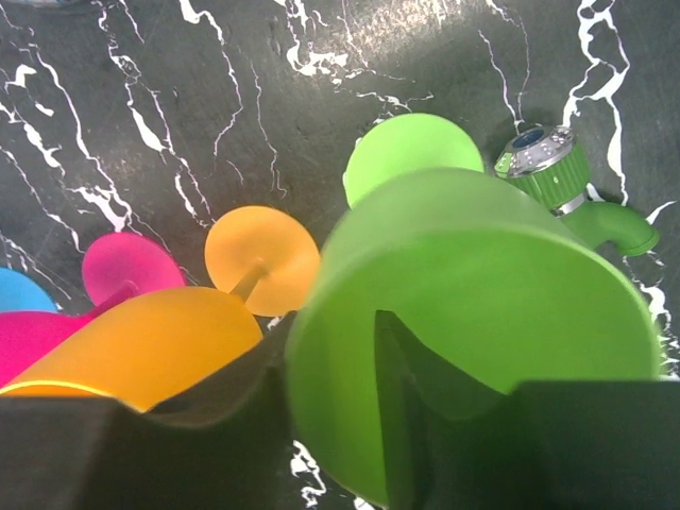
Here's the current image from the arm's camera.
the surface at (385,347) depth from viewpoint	11cm
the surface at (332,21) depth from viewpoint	23cm
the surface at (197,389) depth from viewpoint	8cm
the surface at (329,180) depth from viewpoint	26cm
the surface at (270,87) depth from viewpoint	25cm
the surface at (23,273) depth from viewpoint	32cm
